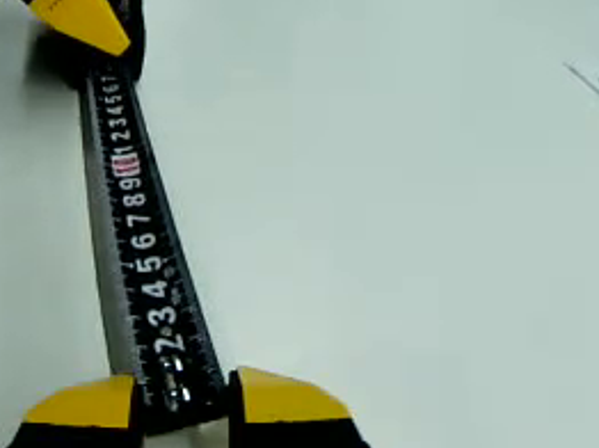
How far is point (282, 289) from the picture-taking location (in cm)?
17.1

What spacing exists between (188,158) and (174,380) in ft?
0.379

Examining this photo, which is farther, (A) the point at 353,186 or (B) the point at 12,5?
(B) the point at 12,5

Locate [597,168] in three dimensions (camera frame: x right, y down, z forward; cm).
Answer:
(19.3, -2.6, 26.5)

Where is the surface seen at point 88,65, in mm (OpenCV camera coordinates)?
(-107, -80, 220)

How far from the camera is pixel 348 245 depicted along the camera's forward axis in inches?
7.48

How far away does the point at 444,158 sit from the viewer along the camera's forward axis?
24.1cm

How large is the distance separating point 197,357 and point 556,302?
15.2cm

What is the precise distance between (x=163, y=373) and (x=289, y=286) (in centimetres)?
6.5

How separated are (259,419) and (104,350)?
72mm

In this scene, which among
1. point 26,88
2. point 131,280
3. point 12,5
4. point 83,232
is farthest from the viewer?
point 12,5

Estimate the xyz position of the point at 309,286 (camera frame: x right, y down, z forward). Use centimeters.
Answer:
(0.4, 2.3, 17.3)

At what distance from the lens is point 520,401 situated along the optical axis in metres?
0.154

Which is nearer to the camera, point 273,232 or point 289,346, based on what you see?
point 289,346

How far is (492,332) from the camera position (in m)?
0.173

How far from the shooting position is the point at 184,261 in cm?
14.9

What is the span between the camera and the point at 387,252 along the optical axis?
0.192 m

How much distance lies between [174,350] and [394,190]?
0.426 ft

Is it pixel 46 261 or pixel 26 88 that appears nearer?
pixel 46 261

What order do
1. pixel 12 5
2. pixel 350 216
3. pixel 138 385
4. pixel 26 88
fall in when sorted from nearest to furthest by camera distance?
1. pixel 138 385
2. pixel 350 216
3. pixel 26 88
4. pixel 12 5

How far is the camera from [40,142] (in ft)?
0.644

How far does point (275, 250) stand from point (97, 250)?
0.215 feet

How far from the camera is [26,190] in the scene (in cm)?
17.6
